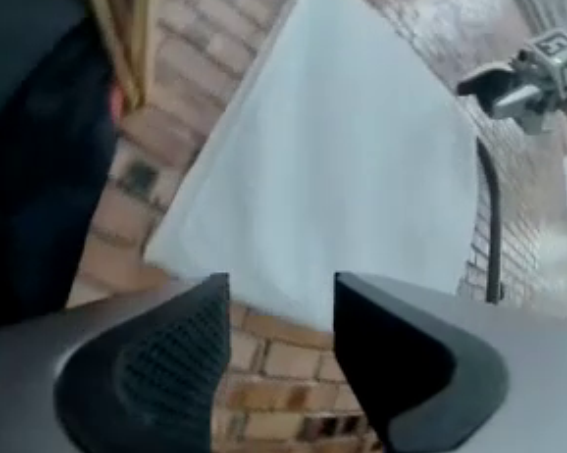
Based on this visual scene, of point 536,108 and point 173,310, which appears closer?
point 173,310

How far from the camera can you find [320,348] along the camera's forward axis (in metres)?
0.56

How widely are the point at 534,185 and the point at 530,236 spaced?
1.124 feet

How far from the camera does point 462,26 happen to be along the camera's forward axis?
3.301 feet

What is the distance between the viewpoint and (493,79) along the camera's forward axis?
1.226 feet

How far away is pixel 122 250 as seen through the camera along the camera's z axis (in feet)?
1.21

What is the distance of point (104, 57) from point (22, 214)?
0.18m

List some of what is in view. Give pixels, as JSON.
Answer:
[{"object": "cloth", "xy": [332, 132]}]

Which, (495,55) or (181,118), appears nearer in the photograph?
(181,118)

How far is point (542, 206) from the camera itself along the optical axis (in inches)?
63.42

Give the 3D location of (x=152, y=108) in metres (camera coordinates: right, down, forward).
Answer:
(-0.188, -0.159, 0.373)

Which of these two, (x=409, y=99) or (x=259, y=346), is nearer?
(x=409, y=99)

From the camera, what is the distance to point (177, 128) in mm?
396

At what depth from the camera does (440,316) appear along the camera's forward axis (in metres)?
0.07

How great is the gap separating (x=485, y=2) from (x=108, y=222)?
7.385ft

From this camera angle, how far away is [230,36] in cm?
42.7

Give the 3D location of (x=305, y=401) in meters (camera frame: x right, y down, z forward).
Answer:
(0.039, 0.324, 0.542)

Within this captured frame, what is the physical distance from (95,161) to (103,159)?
16 mm
